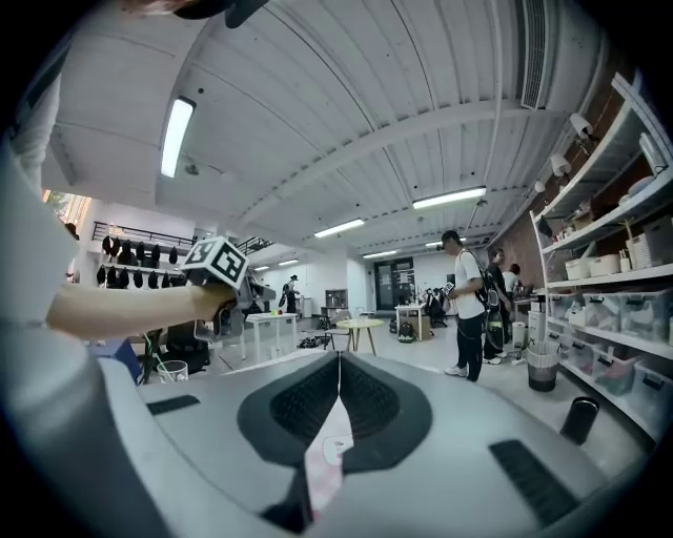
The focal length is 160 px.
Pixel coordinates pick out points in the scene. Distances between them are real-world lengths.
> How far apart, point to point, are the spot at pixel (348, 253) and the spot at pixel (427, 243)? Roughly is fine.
262 centimeters
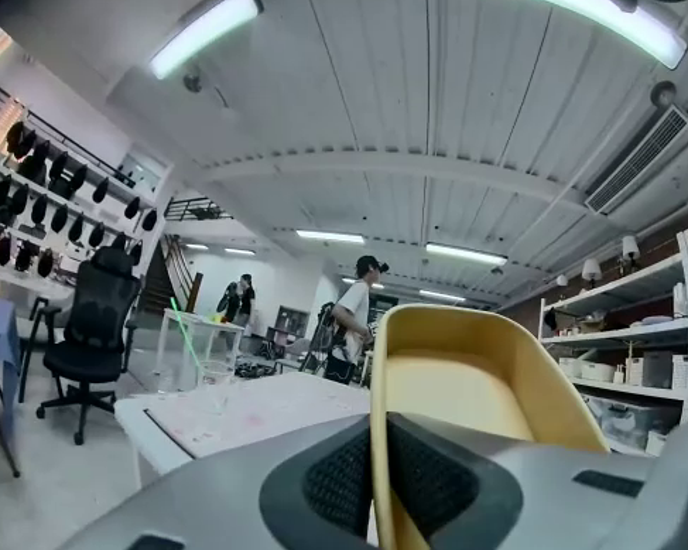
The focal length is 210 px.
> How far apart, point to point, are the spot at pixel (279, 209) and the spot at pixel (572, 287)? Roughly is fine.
565 centimeters
